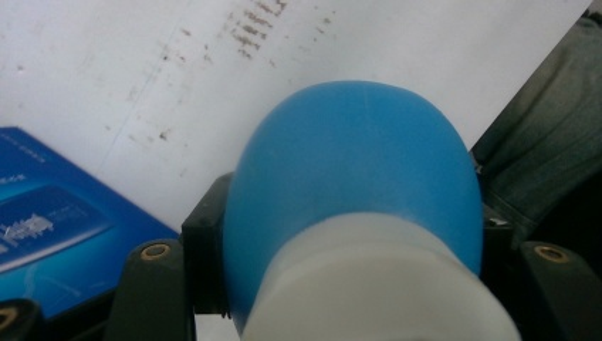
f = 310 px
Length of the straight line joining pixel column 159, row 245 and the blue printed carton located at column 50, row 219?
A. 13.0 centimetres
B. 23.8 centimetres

B. 23.8 centimetres

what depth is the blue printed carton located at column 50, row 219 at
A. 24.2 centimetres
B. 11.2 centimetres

A. 24.2 centimetres

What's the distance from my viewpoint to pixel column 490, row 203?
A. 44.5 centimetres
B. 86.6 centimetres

A. 44.5 centimetres

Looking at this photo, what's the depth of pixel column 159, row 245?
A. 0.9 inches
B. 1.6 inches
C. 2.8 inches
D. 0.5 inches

C. 2.8 inches

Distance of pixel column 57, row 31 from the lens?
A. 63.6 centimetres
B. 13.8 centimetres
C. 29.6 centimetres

C. 29.6 centimetres

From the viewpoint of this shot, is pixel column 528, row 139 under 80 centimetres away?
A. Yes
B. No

A. Yes

